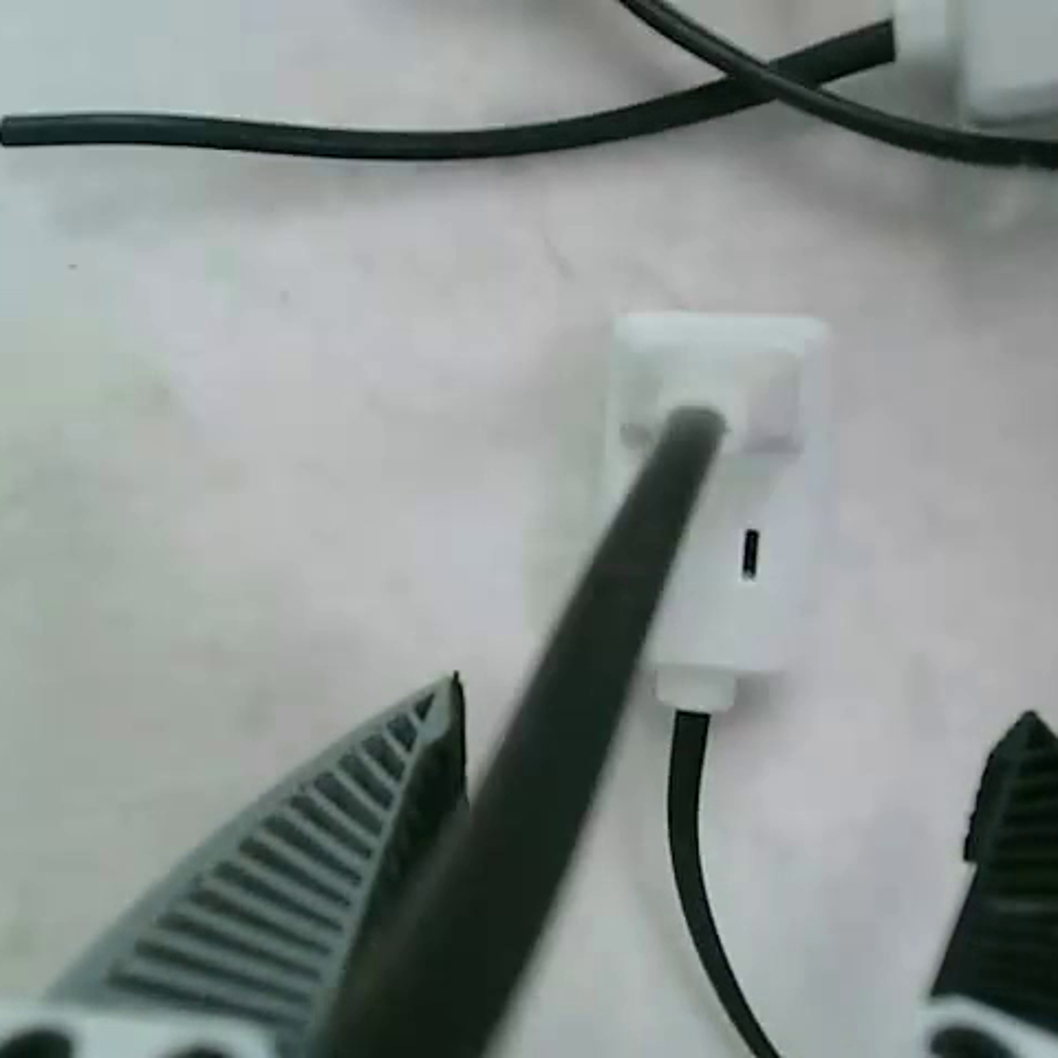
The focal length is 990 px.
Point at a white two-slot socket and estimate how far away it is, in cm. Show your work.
Pixel: (739, 583)
Edges: (717, 316), (717, 710)
Size in pixels = 710 - 316 = 394 px
Physical size ≈ 6.1 cm
Distance = focal length · physical size / size in pixels = 990 · 6.1 / 394 = 15.3 cm
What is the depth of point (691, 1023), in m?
0.169
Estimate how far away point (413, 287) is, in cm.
15.7
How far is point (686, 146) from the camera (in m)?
0.145
